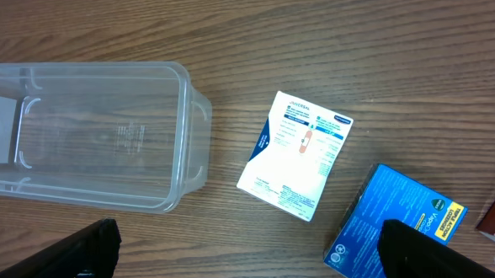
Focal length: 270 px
1. How far am I from the container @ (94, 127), measured at the fingertips?
a. 23 cm b. 34 cm c. 51 cm
b. 34 cm
2. How far am I from the blue box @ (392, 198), measured at the fingertips?
a. 21 cm b. 10 cm c. 101 cm d. 46 cm
a. 21 cm
